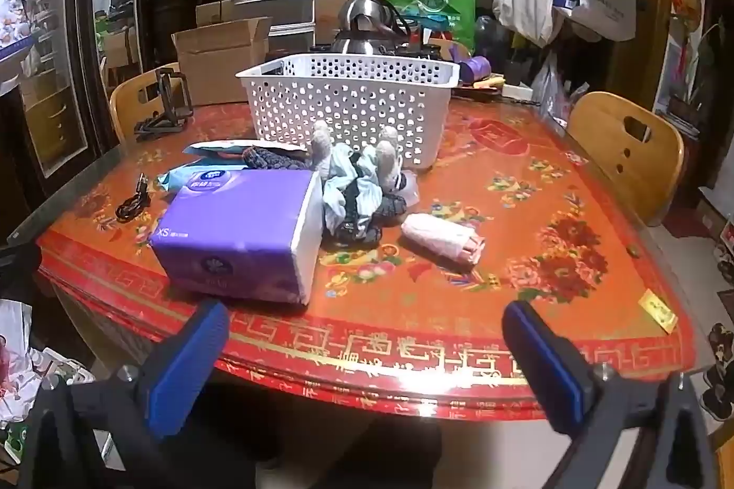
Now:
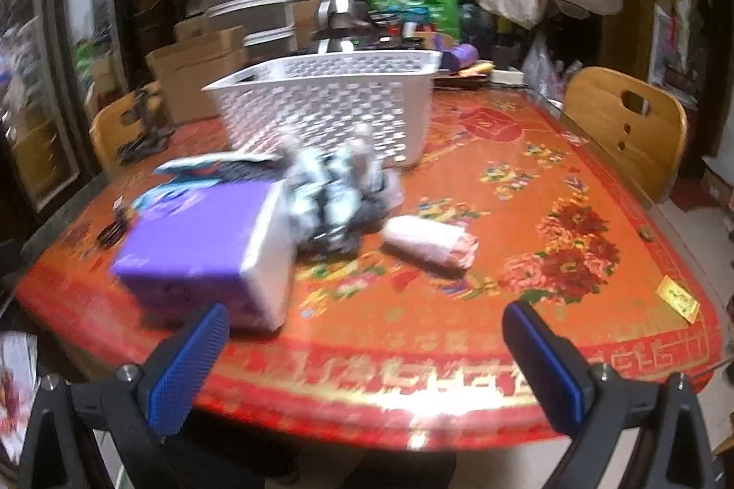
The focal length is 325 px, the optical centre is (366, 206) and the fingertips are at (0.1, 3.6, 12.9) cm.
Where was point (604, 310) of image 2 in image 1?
[591, 312]
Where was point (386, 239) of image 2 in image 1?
[404, 233]
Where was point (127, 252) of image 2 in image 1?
[164, 226]
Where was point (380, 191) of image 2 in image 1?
[399, 190]
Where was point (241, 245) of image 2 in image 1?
[289, 225]
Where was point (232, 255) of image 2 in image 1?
[279, 234]
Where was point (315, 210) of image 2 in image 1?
[342, 202]
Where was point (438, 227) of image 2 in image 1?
[451, 226]
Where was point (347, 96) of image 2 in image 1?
[372, 98]
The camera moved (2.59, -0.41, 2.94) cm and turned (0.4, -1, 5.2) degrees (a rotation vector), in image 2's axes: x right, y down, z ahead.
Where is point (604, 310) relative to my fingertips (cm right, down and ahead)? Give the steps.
In image 1: (591, 312)
Lens distortion: too large to triangulate
Depth ≈ 19.6 cm
Right of the camera ≈ 18.9 cm
Down from the camera ≈ 8.2 cm
From the fingertips = (right, down, depth) - fingertips = (18.9, 8.2, 19.6) - (0.1, 3.6, 12.9) = (18.8, 4.6, 6.7) cm
If I closed now, would that point be between the fingertips? no
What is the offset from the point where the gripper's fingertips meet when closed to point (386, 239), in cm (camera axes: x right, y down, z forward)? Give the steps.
In image 1: (404, 233)
Lens distortion: small
With the camera's turn undone = (404, 233) rotated by (-0.4, 1, -5.2) degrees = (412, 232)
Disparity in x = 412 - 386 = 26 px
Pixels from centre = 412 - 366 = 46 px
Depth = (focal length * move right - pixels from centre * move ahead) / disparity = (325 * 2.59 - 46 * 2.94) / 26 = (841.75 - 135.24) / 26 = 706.51 / 26 = 27.2 cm
Right of the camera = (x - centre x) * depth / focal length = (386 - 366) * 27.2 / 325 = 1.7 cm
Down from the camera = (y - centre y) * depth / focal length = (239 - 206) * 27.2 / 325 = 2.8 cm
From the fingertips = (right, down, depth) - fingertips = (1.7, 2.8, 27.2) - (0.1, 3.6, 12.9) = (1.6, -0.8, 14.3) cm
If I closed now, would that point be between the fingertips? no
